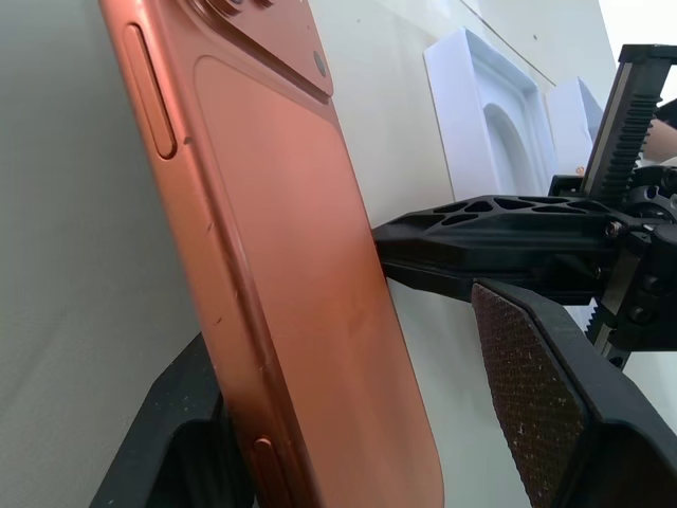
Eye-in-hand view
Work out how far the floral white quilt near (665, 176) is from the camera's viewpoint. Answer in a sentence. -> I don't see the floral white quilt anywhere in the frame.
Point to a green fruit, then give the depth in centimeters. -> There isn't a green fruit in this view.
